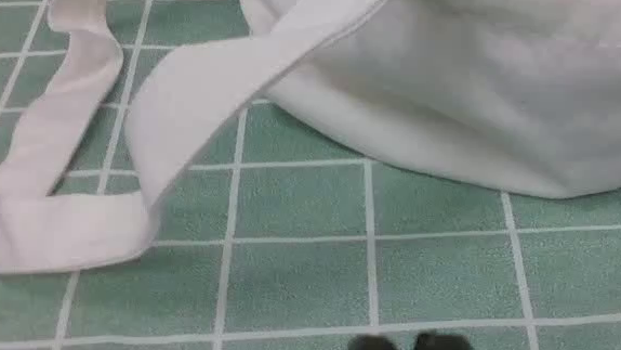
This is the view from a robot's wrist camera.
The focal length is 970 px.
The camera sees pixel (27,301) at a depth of 31.9 cm.
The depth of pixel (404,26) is 30.1 cm.
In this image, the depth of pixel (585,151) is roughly 30.9 cm.
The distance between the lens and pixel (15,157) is 36.8 cm.
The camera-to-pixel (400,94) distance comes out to 32.4 cm.
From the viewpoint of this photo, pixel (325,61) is 34.3 cm away.
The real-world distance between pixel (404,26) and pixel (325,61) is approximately 4.8 cm.
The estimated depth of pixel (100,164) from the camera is 36.7 cm.
